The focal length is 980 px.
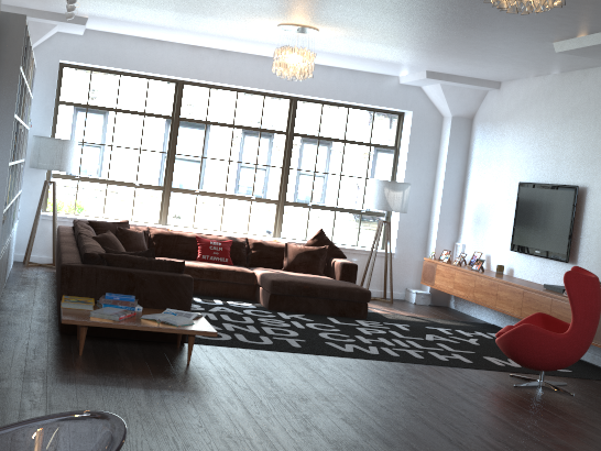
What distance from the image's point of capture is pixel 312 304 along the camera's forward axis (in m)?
10.6

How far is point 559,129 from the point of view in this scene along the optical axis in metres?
10.9

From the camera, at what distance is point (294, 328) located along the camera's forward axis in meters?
9.46

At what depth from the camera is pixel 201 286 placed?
10984mm

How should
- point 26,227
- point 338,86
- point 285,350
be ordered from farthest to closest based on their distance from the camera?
point 338,86 → point 26,227 → point 285,350

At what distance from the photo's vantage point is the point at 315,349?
8409 mm

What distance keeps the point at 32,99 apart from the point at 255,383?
6.27 meters

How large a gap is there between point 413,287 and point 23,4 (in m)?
6.29

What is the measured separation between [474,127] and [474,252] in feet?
5.90

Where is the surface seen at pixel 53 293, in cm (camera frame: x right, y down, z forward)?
(-249, 68, 976)

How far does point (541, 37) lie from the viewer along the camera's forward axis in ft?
29.3

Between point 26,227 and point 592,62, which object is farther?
point 26,227

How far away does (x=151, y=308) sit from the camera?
7.74 m

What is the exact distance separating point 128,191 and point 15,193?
10.1 feet

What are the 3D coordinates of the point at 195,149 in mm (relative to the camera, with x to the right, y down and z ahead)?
(-1396, -1016, 12893)

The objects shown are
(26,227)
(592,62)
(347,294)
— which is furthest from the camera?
(26,227)

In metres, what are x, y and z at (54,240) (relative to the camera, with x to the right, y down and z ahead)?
(-3.06, 0.18, 12.05)

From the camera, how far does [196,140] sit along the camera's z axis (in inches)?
507

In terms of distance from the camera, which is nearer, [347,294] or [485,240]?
[347,294]

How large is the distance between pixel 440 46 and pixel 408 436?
5.37m

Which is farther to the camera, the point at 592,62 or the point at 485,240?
the point at 485,240

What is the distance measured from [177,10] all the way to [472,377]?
468 cm

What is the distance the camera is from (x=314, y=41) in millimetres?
10822
